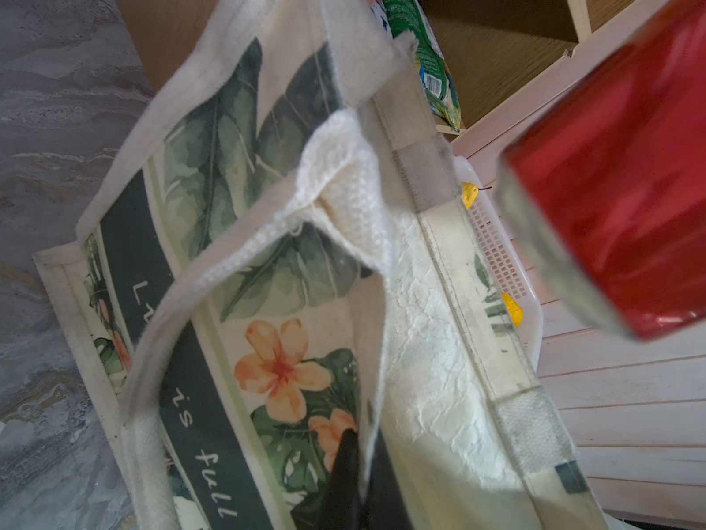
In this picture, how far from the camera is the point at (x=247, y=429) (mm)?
121 mm
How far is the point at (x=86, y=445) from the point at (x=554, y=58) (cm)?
55.4 cm
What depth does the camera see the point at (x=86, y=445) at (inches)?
8.1 in
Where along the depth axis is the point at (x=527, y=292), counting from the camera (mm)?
602 mm
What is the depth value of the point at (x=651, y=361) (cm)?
50.8 cm
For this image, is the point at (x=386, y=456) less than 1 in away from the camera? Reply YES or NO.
NO
